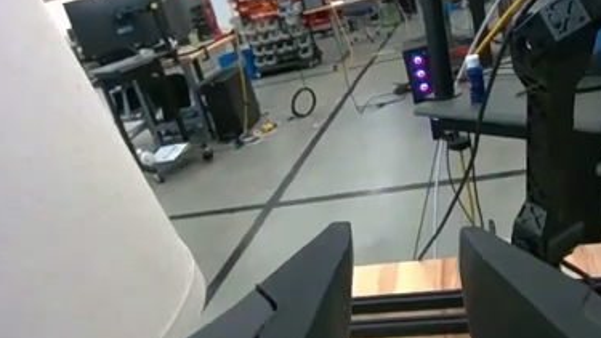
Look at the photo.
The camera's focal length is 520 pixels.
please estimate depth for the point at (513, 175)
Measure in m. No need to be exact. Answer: 2.77 metres or so.
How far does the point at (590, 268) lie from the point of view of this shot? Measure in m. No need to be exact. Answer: 0.72 metres.
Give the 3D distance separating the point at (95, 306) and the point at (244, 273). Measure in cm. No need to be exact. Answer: About 255 centimetres apart.
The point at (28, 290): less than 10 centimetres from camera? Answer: no
